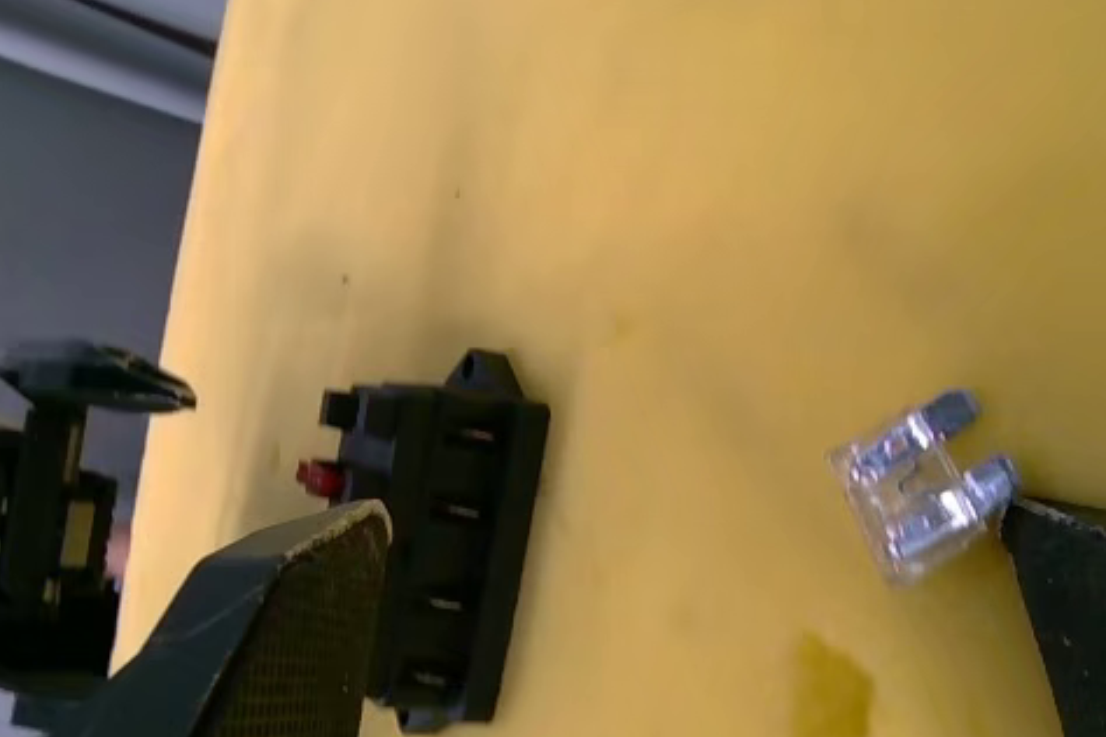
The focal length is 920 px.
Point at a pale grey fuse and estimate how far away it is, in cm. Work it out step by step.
Location: (915, 493)
Edge pixels: (895, 423), (966, 547)
Size in pixels = √((966 - 895)² + (547 - 423)²) = 143 px
Real size ≈ 1.6 cm
Distance from the camera = focal length · real size / size in pixels = 920 · 1.6 / 143 = 10.3 cm
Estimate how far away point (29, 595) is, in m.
0.245
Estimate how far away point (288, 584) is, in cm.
7.3
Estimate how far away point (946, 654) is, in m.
0.102
